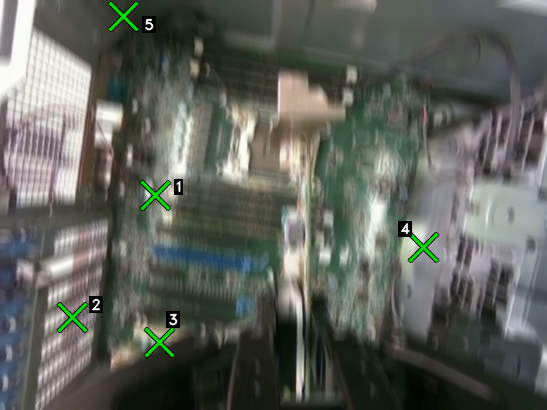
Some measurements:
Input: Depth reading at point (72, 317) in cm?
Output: It's about 27.7 cm away.
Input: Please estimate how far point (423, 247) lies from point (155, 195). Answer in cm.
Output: That's roughly 28.1 cm.
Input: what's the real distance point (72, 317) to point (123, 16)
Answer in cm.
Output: About 24.8 cm.
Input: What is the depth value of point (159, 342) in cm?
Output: 33.2 cm.
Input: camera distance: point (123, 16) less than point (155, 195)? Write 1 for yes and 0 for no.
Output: 1
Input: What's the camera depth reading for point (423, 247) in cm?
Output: 35.4 cm from the camera.
